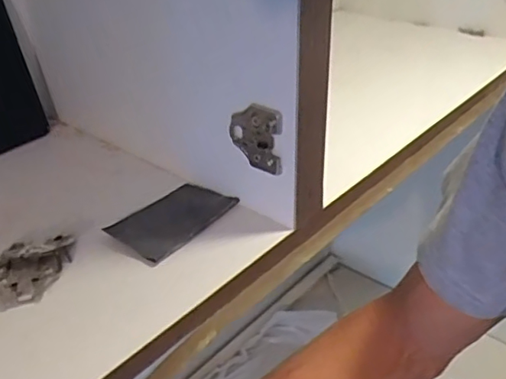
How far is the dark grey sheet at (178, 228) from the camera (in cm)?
45.6
